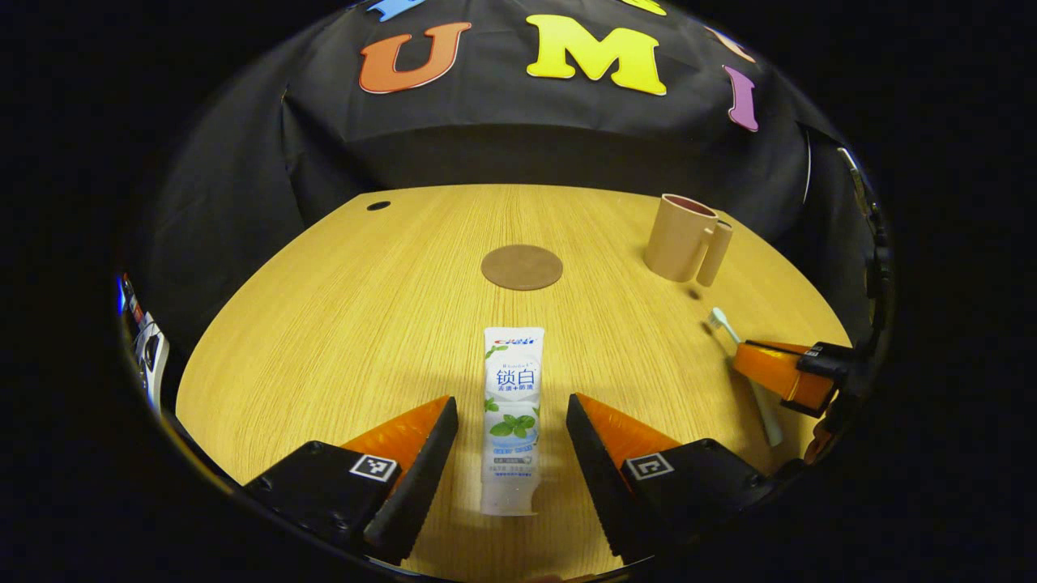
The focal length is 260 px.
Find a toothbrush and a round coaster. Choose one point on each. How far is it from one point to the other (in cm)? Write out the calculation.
Toothbrush: pixel (718, 321), depth: about 19.3 cm
Round coaster: pixel (520, 265), depth: about 28.4 cm
Offset in the image plane: about 20.1 cm
Depth offset = 28.4 - 19.3 = 9.1 cm
Total distance = sqrt(offset in the image plane^2 + depth offset^2) = sqrt(20.1^2 + 9.1^2) = 22.1 cm
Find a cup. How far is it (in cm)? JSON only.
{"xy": [689, 240], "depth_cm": 22.5}
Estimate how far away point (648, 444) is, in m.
0.085
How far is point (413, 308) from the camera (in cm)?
22.8
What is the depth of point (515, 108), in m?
0.424
